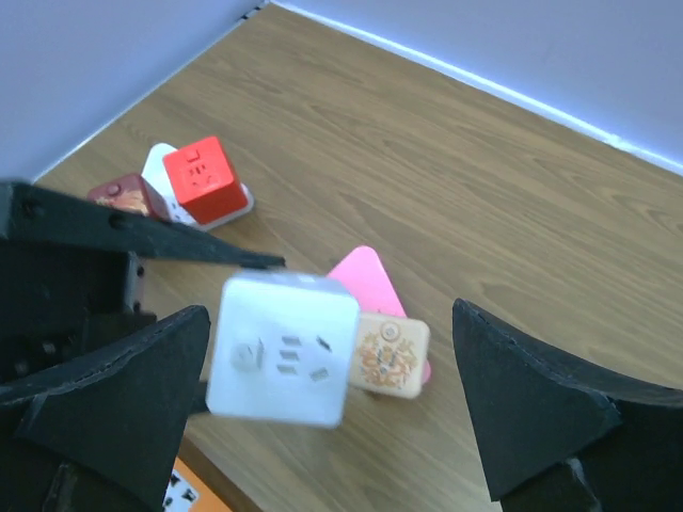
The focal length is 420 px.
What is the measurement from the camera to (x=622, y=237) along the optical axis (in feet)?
1.374

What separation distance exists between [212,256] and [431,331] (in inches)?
10.03

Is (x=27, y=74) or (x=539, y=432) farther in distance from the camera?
(x=27, y=74)

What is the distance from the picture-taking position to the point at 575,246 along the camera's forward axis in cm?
42.0

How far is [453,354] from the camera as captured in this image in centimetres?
38.5

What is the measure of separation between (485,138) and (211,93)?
38.3 cm

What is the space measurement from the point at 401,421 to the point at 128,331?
241mm

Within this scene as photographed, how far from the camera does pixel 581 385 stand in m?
0.074

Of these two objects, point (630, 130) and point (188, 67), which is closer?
point (630, 130)

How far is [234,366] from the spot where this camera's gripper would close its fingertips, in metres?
0.055

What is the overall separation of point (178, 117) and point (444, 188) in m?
0.380

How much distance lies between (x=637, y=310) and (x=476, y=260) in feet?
0.491

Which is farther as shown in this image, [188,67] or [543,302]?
[188,67]

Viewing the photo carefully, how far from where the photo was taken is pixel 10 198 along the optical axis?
153mm

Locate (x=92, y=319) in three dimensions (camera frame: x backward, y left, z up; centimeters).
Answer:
(-20.0, 12.0, -2.9)

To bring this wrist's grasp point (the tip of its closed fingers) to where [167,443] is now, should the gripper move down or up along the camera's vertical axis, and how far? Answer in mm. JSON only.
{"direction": "down", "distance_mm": 32}

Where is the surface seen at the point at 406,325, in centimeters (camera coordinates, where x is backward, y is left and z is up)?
(-30.6, -4.5, -4.9)

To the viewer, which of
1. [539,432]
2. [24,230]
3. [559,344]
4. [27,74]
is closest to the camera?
[539,432]

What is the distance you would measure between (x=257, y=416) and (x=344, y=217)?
31.5 centimetres

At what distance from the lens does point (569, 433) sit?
7.1 centimetres

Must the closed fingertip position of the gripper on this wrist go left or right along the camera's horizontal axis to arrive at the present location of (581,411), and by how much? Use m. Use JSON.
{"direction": "right", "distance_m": 0.044}

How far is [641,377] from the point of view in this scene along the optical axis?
0.356 meters

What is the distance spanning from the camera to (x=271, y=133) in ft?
1.796

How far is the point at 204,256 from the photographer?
0.650 ft

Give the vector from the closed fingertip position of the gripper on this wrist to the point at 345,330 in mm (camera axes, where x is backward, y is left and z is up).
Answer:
(-32, -6, -11)

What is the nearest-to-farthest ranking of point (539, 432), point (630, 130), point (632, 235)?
point (539, 432) < point (632, 235) < point (630, 130)

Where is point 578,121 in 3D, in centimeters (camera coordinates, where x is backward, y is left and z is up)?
(-50.0, -28.2, 16.5)
